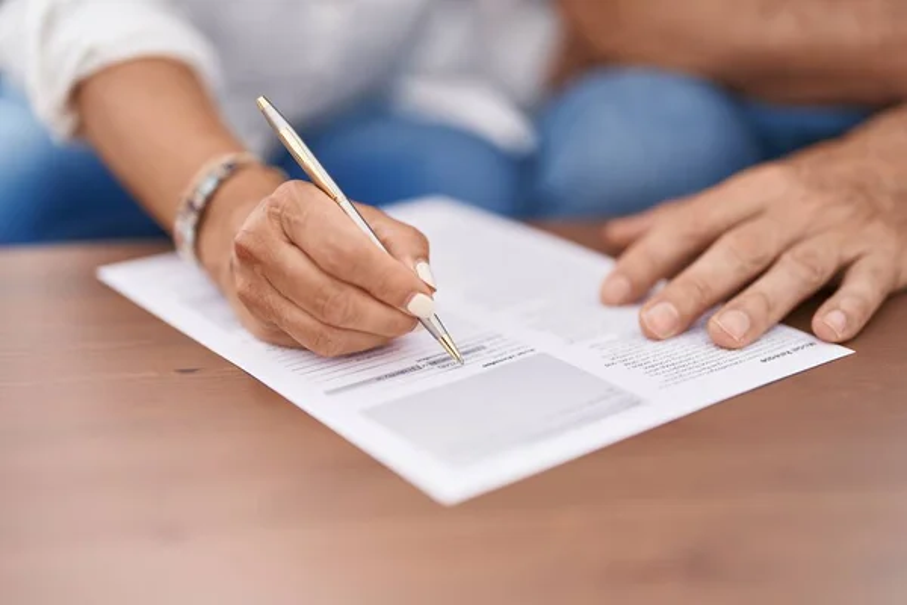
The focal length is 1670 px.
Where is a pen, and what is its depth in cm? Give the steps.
Location: (343, 203)
Endpoints: (259, 97), (461, 363)
Apparent size = √((461 − 259)² + (363 − 97)²) = 334 px
Physical size ≈ 14.5 cm
Depth = focal length × physical size ÷ apparent size = 1670 × 14.5 ÷ 334 = 72.5 cm
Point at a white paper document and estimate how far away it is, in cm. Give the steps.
Location: (510, 351)
Endpoints: (99, 273), (848, 351)
Apparent size = √((848 − 99)² + (351 − 273)²) = 753 px
Physical size ≈ 32.5 cm
Depth = focal length × physical size ÷ apparent size = 1670 × 32.5 ÷ 753 = 72.1 cm
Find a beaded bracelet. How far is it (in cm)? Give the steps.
Location: (203, 200)
Endpoints: (177, 251), (233, 153)
Apparent size = √((233 − 177)² + (251 − 153)²) = 113 px
Physical size ≈ 5.6 cm
Depth = focal length × physical size ÷ apparent size = 1670 × 5.6 ÷ 113 = 82.8 cm
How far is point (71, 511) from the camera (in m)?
0.62
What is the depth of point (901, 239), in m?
0.81
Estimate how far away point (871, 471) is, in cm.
64.0
